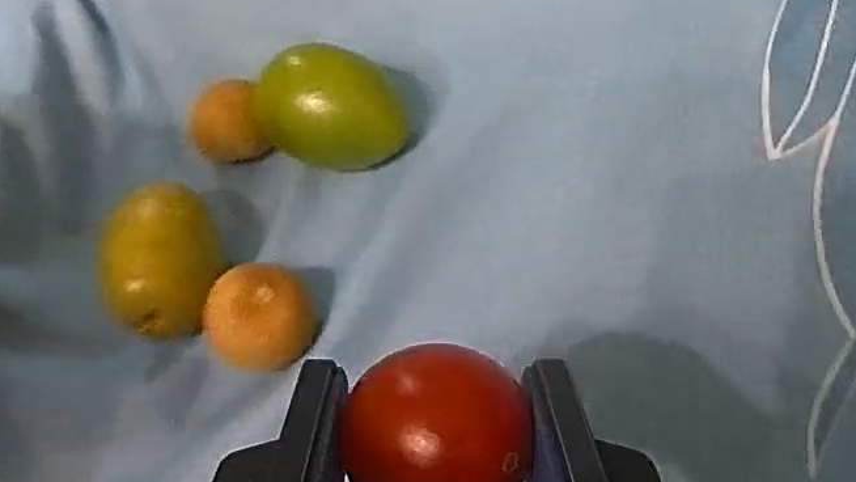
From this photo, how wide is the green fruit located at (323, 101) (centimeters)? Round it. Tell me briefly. Close to 3 cm.
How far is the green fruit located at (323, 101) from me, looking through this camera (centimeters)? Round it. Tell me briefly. The green fruit located at (323, 101) sits about 21 cm away.
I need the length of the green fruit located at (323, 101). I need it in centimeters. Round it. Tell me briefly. Estimated 4 cm.
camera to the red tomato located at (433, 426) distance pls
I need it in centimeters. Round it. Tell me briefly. Roughly 10 cm.
